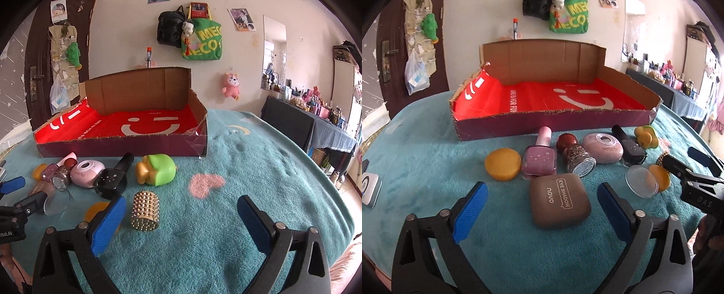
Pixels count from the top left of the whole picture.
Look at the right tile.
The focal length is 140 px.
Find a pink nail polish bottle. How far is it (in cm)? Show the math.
Location: (539, 158)
Edges: (523, 155), (554, 149)
Apparent size = √((554 − 523)² + (155 − 149)²) = 32 px
True size ≈ 3.3 cm
Distance from the camera = focal length × true size / apparent size = 140 × 3.3 / 32 = 14.4 cm
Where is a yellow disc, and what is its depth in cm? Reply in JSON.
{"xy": [503, 163], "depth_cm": 13.2}
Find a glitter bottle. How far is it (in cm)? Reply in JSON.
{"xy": [575, 156], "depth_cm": 13.5}
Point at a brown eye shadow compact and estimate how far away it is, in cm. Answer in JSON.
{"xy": [559, 200], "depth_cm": 10.3}
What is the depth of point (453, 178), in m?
0.13
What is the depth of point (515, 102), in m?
0.28
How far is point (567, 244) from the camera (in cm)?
8.8
